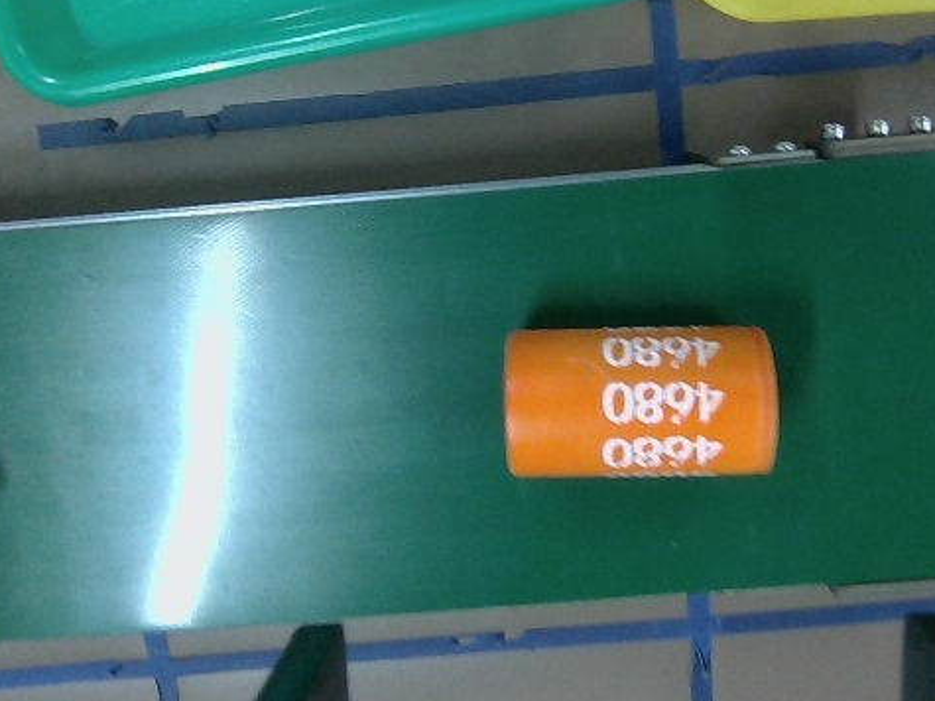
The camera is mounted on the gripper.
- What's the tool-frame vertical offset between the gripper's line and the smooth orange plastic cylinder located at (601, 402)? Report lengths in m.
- up: 0.017 meters
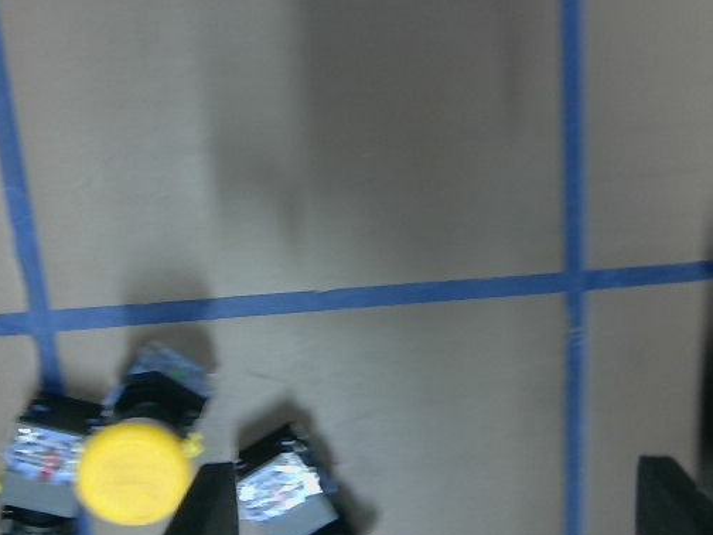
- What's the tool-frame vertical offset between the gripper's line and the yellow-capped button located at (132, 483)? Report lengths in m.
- down: 0.034 meters
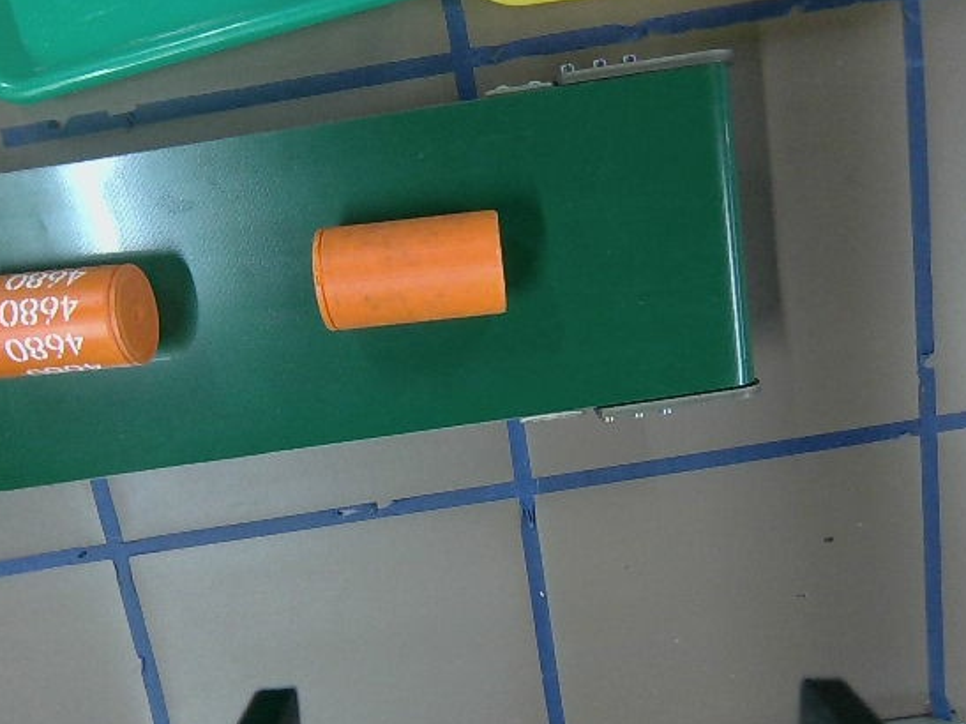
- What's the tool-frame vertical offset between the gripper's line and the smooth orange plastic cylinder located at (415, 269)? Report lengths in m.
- up: 0.095 meters
